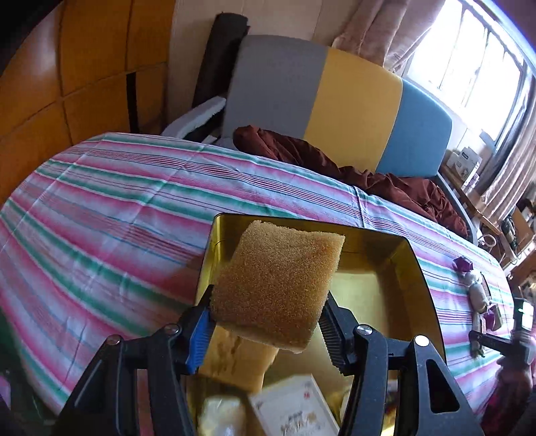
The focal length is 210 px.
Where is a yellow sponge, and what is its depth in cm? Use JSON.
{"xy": [270, 292], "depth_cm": 9.6}
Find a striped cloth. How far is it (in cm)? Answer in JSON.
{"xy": [105, 232], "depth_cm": 23.8}
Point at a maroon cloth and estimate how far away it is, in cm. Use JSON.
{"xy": [417, 194], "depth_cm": 52.7}
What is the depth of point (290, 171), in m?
0.404
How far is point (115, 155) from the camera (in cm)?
36.1
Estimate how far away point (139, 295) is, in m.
0.199
